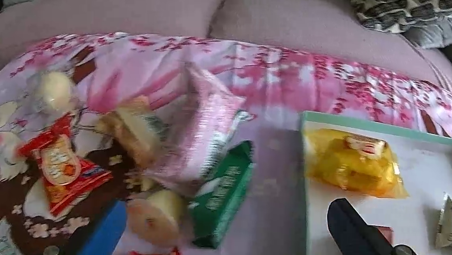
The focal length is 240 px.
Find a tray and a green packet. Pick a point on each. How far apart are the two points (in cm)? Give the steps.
Tray: at (388, 132), depth: about 24.5 cm
Green packet: at (223, 196), depth: about 16.8 cm
Gap in the image plane: about 20.3 cm
Depth gap = 24.5 - 16.8 = 7.7 cm
Straight-line distance = sqrt(gap in the image plane^2 + depth gap^2) = sqrt(20.3^2 + 7.7^2) = 21.7 cm
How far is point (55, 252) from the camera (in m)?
0.062
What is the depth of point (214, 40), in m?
0.395
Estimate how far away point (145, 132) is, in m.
0.204
